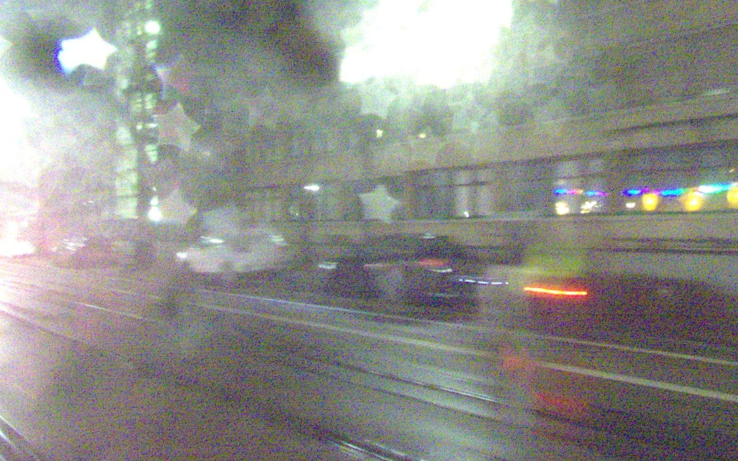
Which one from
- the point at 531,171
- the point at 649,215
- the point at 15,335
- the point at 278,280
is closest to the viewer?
the point at 15,335

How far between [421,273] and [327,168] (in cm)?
2461

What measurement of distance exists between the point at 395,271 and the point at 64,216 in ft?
240

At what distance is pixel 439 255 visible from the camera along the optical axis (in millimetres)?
10857

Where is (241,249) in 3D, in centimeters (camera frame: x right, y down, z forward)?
(-354, 52, 1574)

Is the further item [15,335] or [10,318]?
[10,318]

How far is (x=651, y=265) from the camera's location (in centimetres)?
1201

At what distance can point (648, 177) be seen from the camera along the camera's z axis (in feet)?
68.7

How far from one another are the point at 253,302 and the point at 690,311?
29.5 ft

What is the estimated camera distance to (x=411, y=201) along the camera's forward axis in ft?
97.6

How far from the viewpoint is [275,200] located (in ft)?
129

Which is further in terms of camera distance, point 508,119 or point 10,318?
point 508,119

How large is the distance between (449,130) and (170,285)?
19.8 meters

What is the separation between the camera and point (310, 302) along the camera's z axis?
506 inches

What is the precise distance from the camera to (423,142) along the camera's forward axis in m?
28.9

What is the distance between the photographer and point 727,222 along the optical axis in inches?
724

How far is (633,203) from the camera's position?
21.4 m

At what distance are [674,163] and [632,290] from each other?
1477cm

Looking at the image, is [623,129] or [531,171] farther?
[531,171]

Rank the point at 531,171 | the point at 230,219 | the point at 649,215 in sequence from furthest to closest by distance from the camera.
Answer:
the point at 230,219 → the point at 531,171 → the point at 649,215

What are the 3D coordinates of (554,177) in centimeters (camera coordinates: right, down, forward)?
(830, -232, 2358)

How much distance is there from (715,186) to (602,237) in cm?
459

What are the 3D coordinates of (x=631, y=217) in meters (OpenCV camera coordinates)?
(10.49, -0.50, 20.80)
